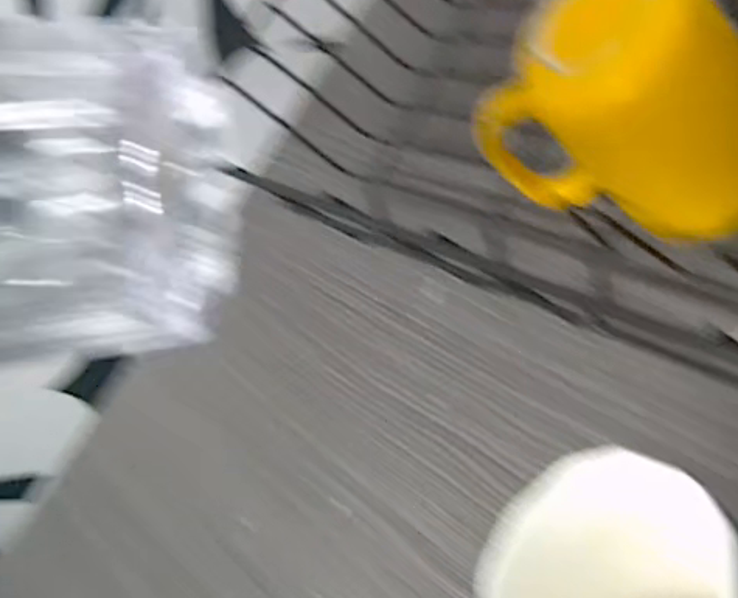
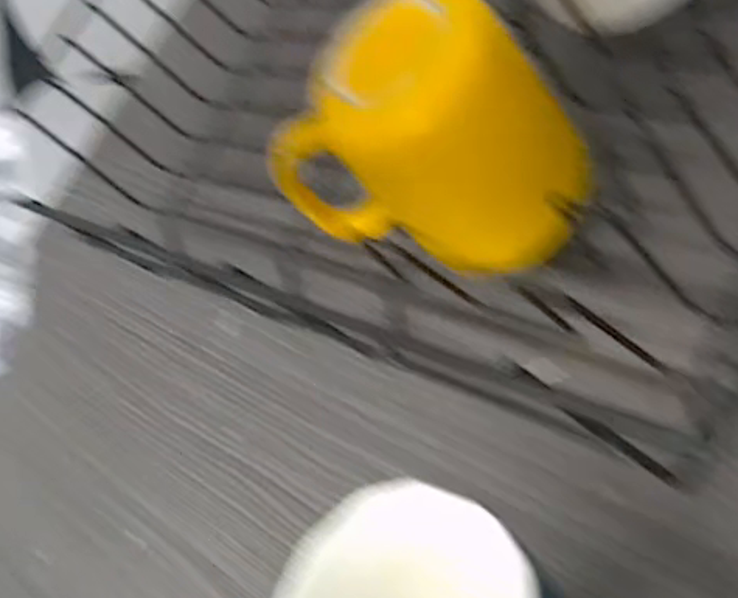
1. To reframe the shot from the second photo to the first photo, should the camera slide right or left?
left
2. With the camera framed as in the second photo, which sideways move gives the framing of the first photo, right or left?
left
